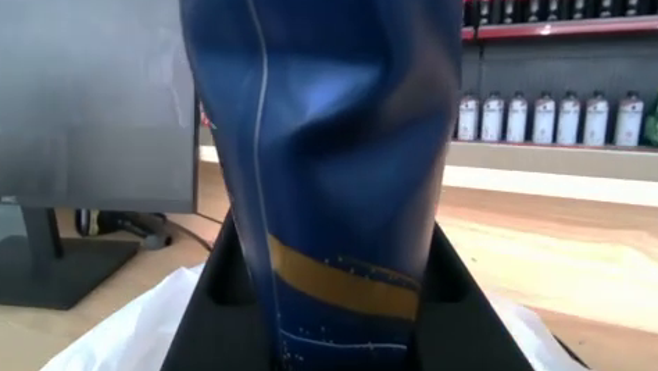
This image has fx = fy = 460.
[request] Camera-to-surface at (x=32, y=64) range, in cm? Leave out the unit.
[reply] 55.2
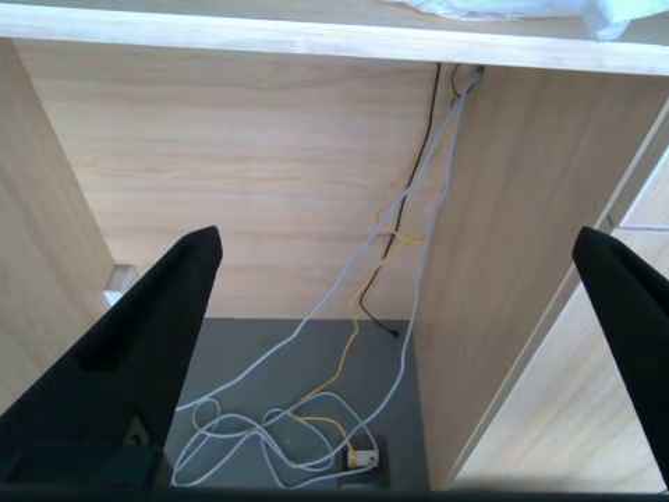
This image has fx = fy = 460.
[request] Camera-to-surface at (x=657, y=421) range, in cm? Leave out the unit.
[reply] 9.2
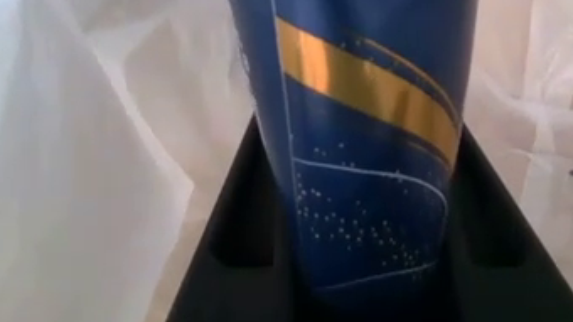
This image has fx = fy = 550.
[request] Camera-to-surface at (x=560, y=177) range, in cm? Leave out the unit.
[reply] 19.3
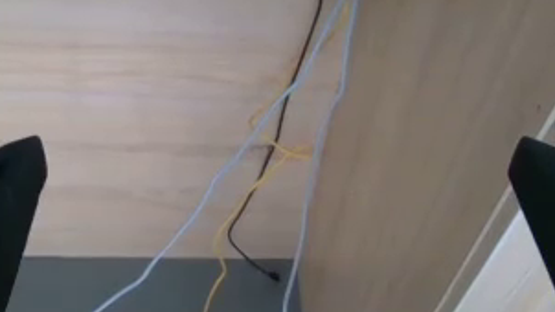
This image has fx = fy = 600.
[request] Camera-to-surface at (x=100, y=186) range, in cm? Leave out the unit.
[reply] 111.5
